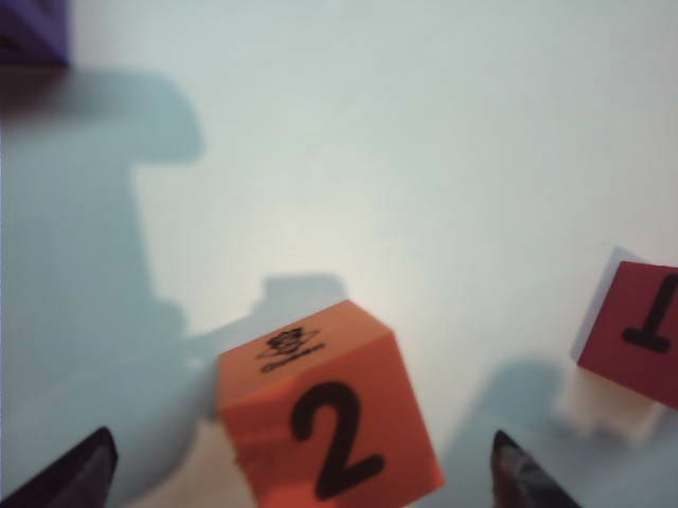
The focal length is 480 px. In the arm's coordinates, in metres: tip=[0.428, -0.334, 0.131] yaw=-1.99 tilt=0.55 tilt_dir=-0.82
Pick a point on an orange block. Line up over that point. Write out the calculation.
Orange block: at (319, 410)
Where the gripper would land: (282, 396)
Gap right in the image ≈ 0.011 m
Gap up in the image ≈ -0.004 m
Image right, in the arm's axes = (cos(yaw), sin(yaw)) = (cos(-1.99), sin(-1.99)) = (-0.407, -0.913)
Image up, in the arm's axes = (-sin(yaw), cos(yaw)) = (0.913, -0.407)
Move = gap right * image right + gap up * image up = 0.011 * (-0.407, -0.913) + (-0.004) * (0.913, -0.407) = (-0.008, -0.008) m
Target = tip + move = (0.428, -0.334) + (-0.008, -0.008) = (0.420, -0.342) m
Distance to move = sqrt((-0.008)^2 + (-0.008)^2) = 0.011 m
Lined up before the move (within 0.02 m)? 0.011 < 0.02, so yes
